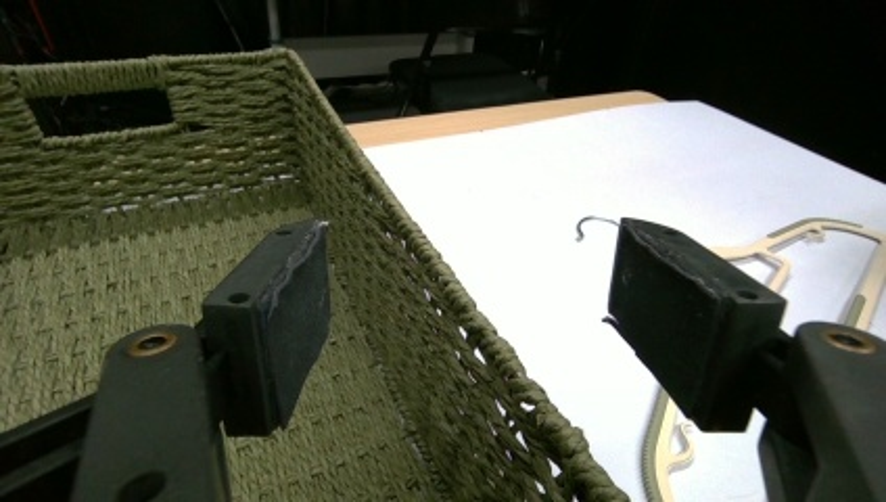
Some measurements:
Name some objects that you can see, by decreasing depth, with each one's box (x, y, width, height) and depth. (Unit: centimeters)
- black chair: [389, 0, 163, 115], 158.8 cm
- beige clothes hanger: [642, 218, 244, 284], 23.8 cm
- green woven basket: [0, 50, 625, 450], 22.6 cm

